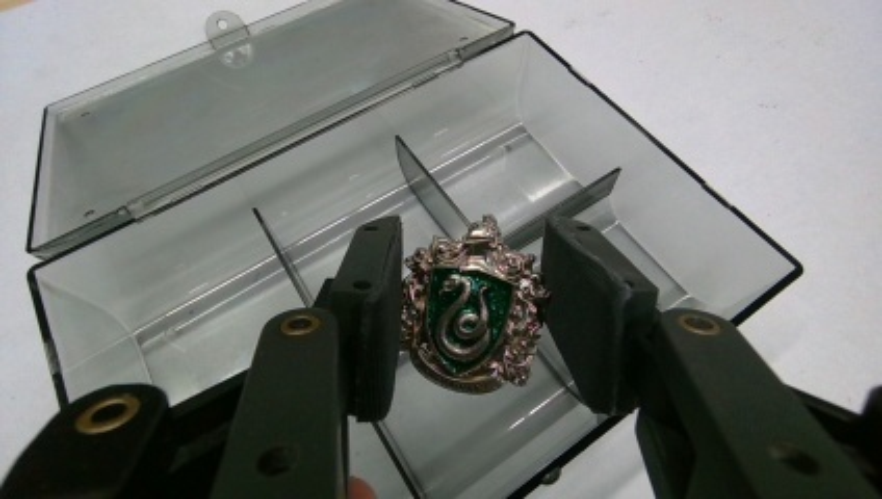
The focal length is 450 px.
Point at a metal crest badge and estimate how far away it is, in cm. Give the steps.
Location: (475, 296)
Opposite edges: (405, 299), (540, 307)
Span in the image = sqrt((540 - 405)^2 + (307 - 299)^2) = 135 px
Physical span ≈ 2.7 cm
Depth = focal length * physical span / span in the image = 450 * 2.7 / 135 = 9.0 cm
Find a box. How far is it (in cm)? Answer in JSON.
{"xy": [258, 121], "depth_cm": 21.1}
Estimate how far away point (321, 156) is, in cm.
18.5
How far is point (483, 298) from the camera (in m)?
0.088
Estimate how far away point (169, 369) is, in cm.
16.2
